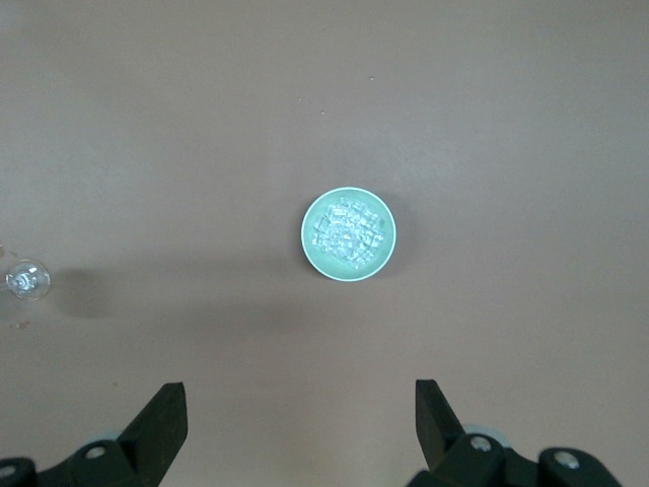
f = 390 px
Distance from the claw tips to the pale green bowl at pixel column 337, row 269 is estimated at 43.0 cm.
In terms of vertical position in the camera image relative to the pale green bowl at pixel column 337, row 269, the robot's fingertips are further down.
